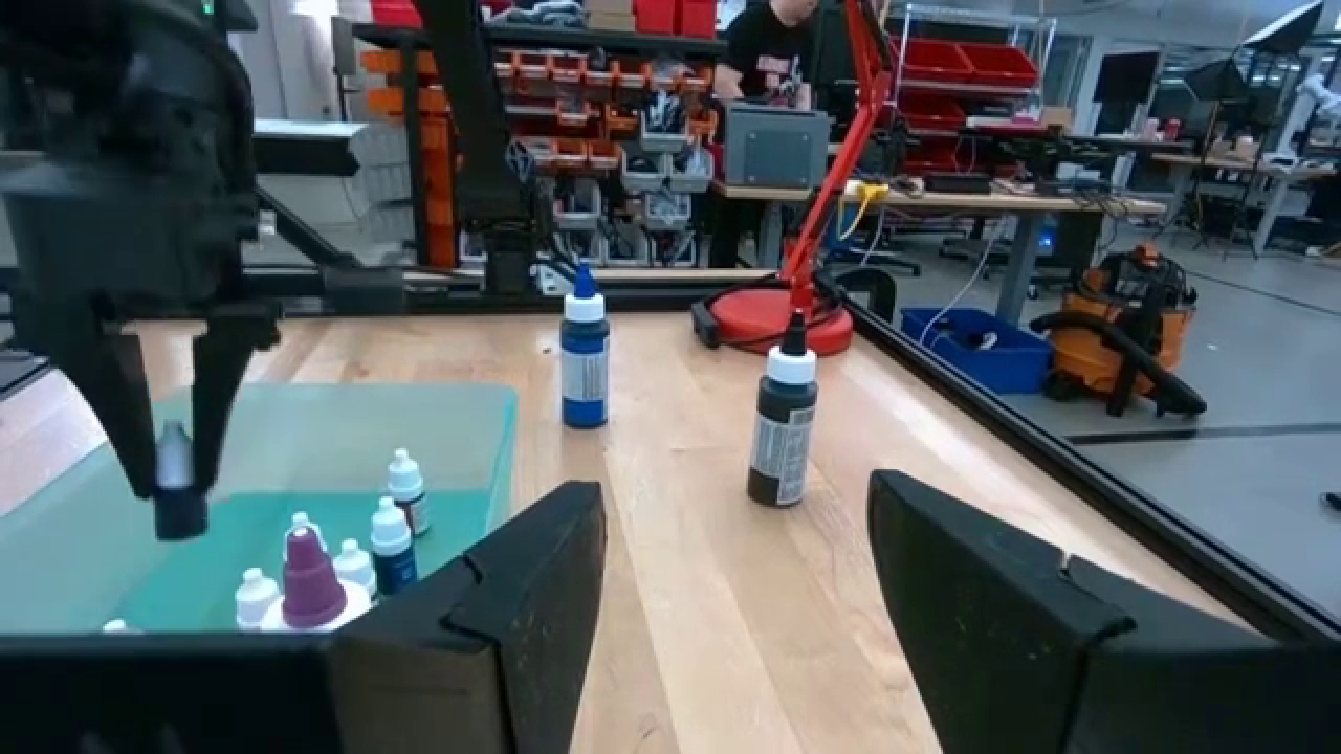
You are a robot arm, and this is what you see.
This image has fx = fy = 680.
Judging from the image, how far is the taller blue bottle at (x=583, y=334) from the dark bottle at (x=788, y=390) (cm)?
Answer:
Around 15.2cm
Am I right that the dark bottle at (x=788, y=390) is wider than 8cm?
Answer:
No
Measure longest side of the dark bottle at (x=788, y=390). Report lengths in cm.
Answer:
Around 11.4cm
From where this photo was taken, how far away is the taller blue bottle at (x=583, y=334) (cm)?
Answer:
Around 45.4cm
